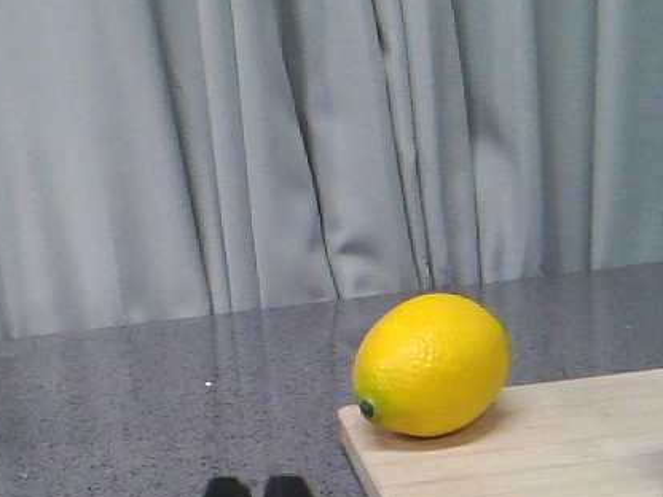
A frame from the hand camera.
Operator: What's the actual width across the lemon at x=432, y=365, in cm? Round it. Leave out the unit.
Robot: 8
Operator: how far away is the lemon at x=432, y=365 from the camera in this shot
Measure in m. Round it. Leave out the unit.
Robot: 0.36
